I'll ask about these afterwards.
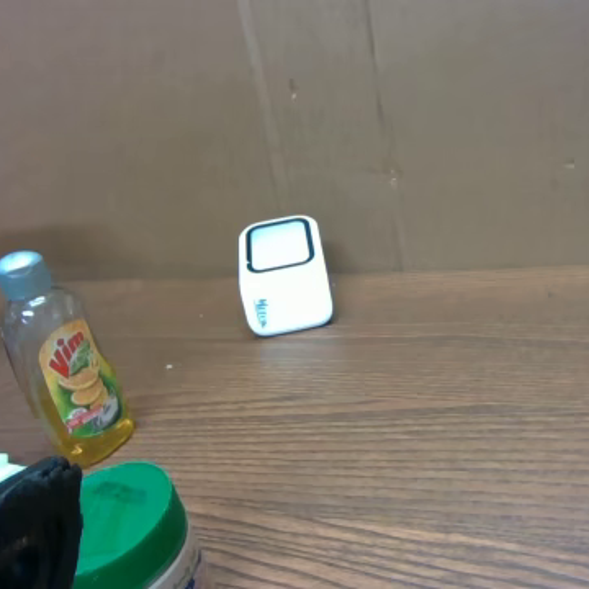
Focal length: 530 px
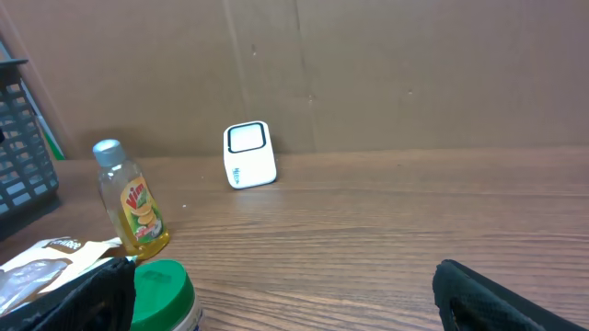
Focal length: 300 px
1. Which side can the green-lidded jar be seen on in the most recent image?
left
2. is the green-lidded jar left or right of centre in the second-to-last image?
left
